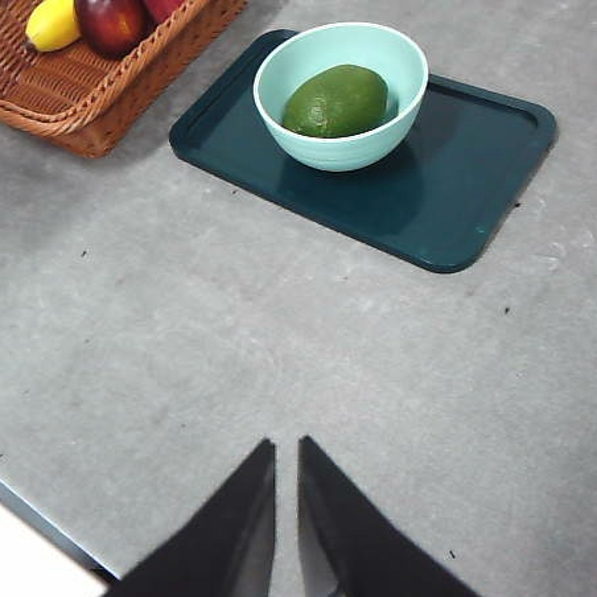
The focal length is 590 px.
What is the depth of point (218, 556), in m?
0.08
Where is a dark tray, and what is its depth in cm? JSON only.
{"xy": [472, 185], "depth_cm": 41.9}
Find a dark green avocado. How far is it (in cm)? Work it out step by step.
Pixel: (337, 101)
Opposite edges: (288, 101), (386, 101)
Size in pixels = 386 - 288 = 98 px
Real size ~ 6.8 cm
Depth = focal length * real size / size in pixels = 590 * 6.8 / 98 = 40.9 cm
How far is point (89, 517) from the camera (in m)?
0.34
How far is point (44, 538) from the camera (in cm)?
34.4
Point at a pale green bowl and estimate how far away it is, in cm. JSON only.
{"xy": [399, 82], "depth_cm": 42.8}
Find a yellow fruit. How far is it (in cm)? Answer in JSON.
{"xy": [52, 23], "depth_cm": 52.1}
